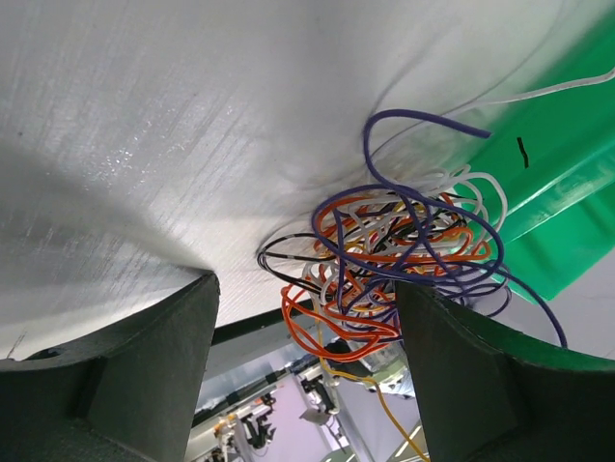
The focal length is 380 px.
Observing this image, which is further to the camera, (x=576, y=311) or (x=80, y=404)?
(x=576, y=311)

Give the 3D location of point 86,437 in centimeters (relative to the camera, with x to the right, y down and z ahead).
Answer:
(-3.8, 3.6, 6.3)

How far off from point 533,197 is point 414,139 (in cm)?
6.5

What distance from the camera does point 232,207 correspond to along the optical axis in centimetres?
10.9

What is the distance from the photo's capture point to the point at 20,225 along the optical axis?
0.072 m

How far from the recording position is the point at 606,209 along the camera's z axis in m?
0.272

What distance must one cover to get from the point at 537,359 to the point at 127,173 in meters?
0.086

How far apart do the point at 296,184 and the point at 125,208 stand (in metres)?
0.051

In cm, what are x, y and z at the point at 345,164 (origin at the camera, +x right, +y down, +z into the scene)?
(1.2, -2.1, 12.3)

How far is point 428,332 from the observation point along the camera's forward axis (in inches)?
4.30

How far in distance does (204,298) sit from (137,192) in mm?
57

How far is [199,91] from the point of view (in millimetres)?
67

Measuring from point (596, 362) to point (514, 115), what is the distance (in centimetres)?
13.2

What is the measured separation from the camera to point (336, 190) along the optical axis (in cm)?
13.9

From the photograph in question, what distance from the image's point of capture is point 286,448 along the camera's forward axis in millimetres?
3534

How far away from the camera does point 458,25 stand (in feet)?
0.291

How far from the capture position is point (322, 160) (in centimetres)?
11.3

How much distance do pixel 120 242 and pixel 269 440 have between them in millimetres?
3998

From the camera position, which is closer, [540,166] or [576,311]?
[540,166]

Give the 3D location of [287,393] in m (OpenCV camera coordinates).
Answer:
(-0.212, 1.623, 3.696)

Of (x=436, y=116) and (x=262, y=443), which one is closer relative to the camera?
(x=436, y=116)

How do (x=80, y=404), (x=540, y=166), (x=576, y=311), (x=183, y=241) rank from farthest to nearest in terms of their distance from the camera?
(x=576, y=311) > (x=540, y=166) > (x=183, y=241) > (x=80, y=404)

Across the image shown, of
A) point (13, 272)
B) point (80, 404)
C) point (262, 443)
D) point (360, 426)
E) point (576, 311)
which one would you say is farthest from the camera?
point (262, 443)
